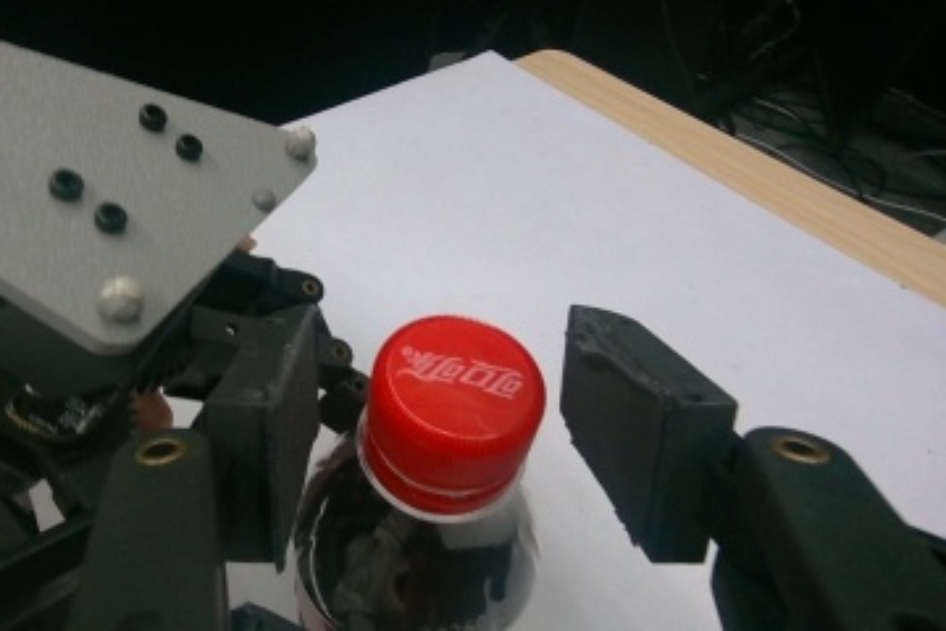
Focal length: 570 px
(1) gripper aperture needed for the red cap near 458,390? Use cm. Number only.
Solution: 3.0
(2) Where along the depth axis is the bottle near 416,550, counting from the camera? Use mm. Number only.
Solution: 119
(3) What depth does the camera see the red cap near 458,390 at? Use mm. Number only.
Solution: 105
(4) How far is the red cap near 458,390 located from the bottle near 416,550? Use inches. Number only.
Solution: 1.5
